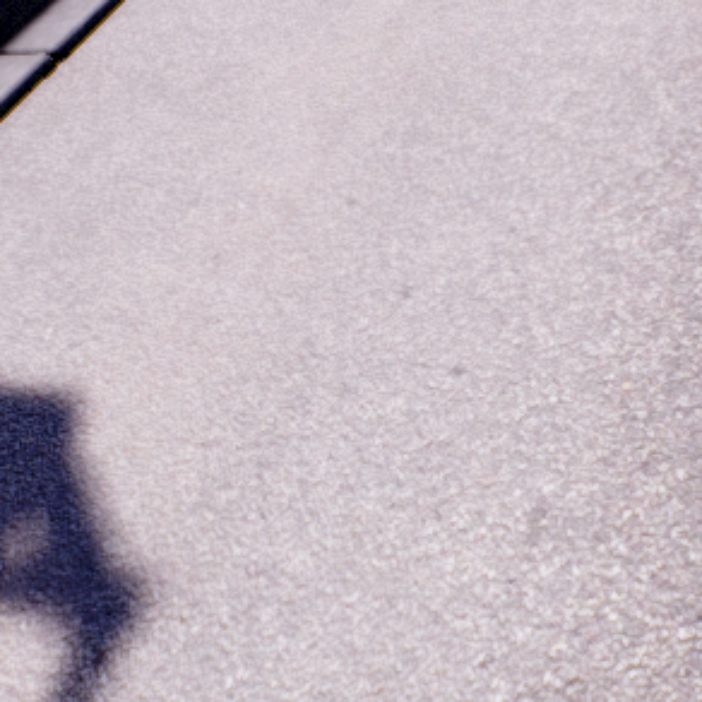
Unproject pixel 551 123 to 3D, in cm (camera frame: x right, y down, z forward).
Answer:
(58, -66, 212)

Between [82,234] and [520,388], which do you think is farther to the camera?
[82,234]

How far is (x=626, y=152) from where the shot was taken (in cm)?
196

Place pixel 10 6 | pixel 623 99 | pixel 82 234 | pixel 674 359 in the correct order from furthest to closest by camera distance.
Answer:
pixel 10 6 > pixel 82 234 > pixel 623 99 > pixel 674 359

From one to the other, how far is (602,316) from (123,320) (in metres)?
1.27

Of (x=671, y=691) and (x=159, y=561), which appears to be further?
(x=159, y=561)

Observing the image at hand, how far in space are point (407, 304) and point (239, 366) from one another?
0.44 m

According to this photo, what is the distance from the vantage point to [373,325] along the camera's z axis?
187 centimetres

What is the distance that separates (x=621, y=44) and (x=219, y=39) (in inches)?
63.2

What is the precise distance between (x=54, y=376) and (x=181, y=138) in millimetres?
995

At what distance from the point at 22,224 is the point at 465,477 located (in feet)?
5.94

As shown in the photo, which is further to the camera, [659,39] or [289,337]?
[659,39]

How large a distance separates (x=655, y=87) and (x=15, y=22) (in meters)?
2.92

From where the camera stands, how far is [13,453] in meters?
1.97

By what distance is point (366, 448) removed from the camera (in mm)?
1663

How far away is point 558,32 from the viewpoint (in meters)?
2.39

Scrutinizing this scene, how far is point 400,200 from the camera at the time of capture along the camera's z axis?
2.12 metres

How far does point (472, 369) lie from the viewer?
1700 mm

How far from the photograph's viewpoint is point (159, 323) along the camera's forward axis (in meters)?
2.10

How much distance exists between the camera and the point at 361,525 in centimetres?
156

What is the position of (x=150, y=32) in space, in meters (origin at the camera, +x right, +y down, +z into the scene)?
(-0.85, -1.38, 3.27)

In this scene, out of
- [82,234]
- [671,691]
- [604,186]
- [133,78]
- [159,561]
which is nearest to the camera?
[671,691]

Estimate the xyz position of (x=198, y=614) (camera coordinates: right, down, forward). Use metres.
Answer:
(-0.28, 0.49, 1.56)
